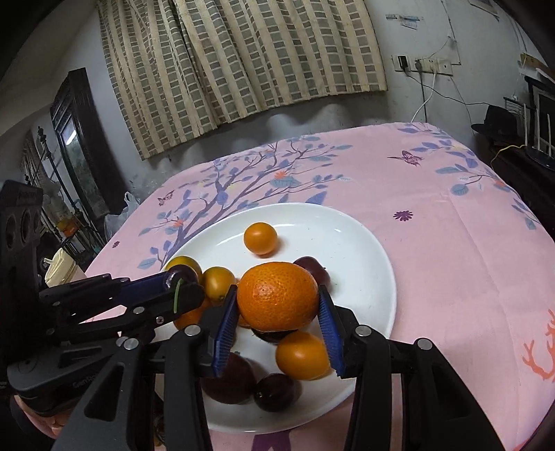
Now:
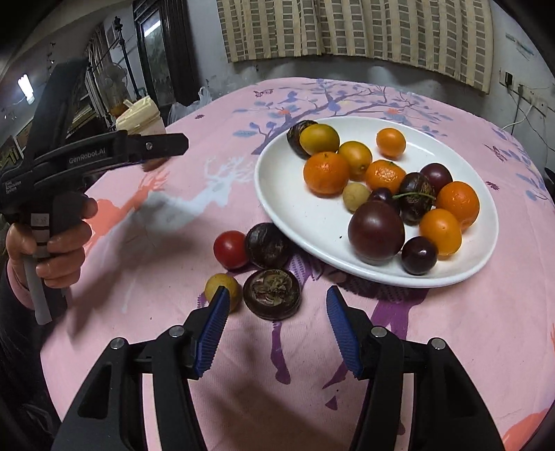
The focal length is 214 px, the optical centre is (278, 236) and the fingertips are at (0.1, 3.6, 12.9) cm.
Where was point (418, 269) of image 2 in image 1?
[274, 409]
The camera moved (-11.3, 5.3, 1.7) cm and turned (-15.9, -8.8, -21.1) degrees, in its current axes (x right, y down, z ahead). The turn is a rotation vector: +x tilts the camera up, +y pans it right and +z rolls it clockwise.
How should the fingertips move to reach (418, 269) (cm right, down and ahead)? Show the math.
In image 1: (274, 409)
Lens distortion: too large to triangulate
Estimated depth ≈ 11.9 cm
Right of the camera ≈ 9.3 cm
Down from the camera ≈ 2.2 cm
From the fingertips = (right, down, depth) - fingertips = (9.3, 2.2, 11.9) - (0.1, 3.6, 12.9) = (9.2, -1.4, -1.0) cm
Is that point where the fingertips would close? no
